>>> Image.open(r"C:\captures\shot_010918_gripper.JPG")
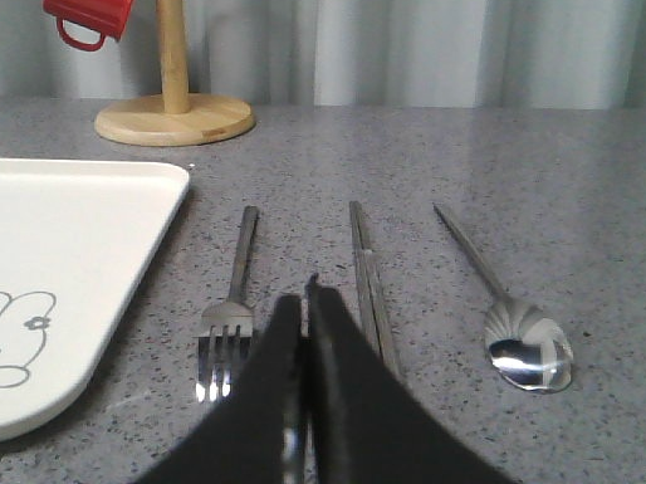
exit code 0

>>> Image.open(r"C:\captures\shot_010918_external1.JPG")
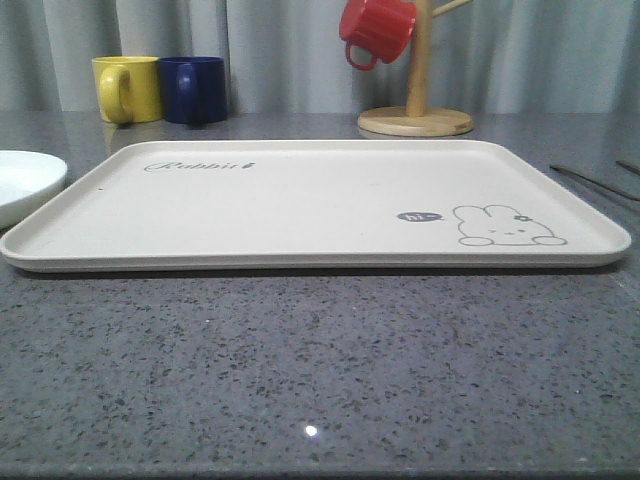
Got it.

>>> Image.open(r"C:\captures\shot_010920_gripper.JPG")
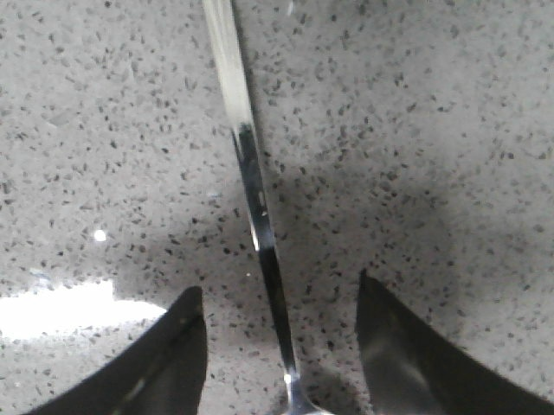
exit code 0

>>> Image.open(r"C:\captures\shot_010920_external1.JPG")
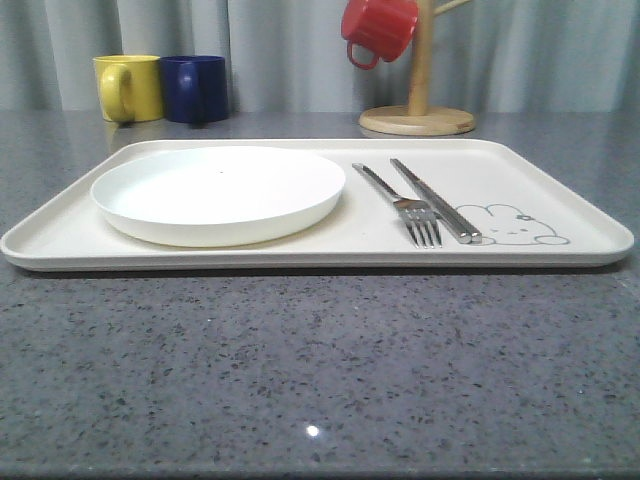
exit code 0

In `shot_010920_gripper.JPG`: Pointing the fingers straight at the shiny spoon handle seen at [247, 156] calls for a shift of 12 millimeters to the left and 34 millimeters up.
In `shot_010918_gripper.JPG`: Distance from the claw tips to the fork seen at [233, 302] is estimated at 192 millimeters.
